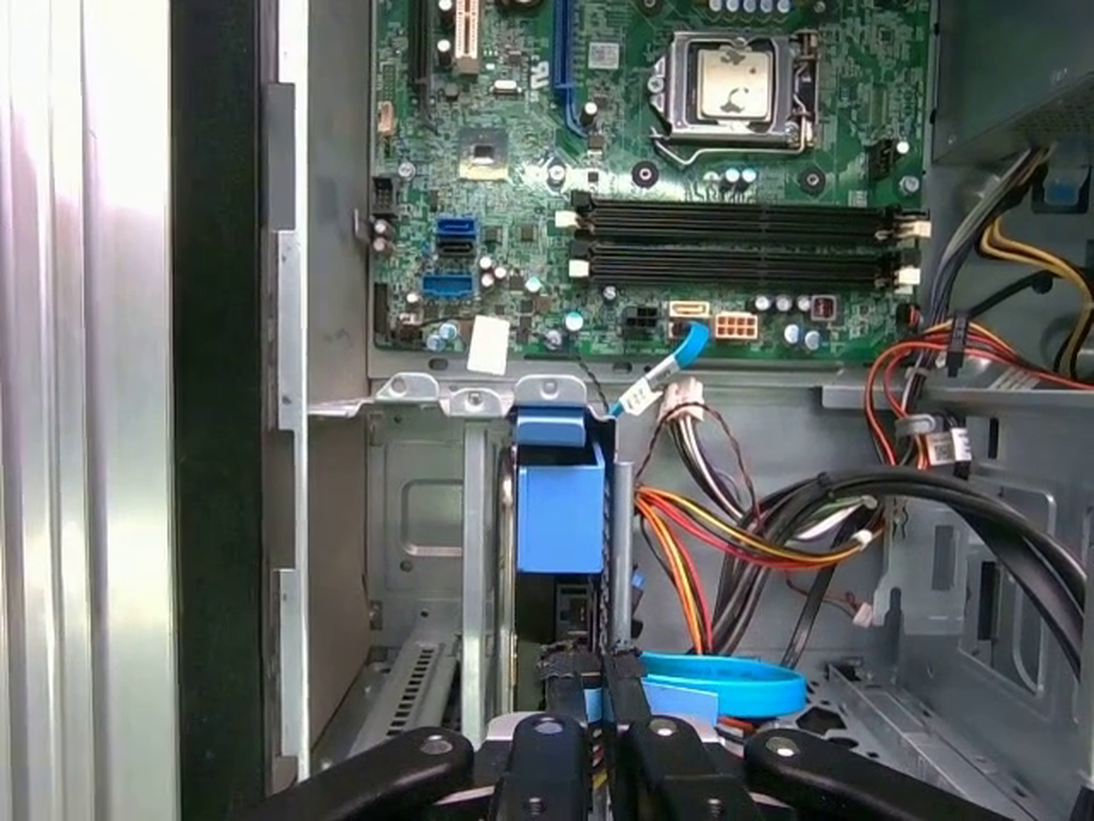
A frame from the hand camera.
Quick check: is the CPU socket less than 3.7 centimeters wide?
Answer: no
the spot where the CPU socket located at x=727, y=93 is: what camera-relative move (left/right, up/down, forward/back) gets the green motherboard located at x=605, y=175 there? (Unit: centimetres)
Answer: 5.3 to the right, then 3.4 up, then 0.6 back
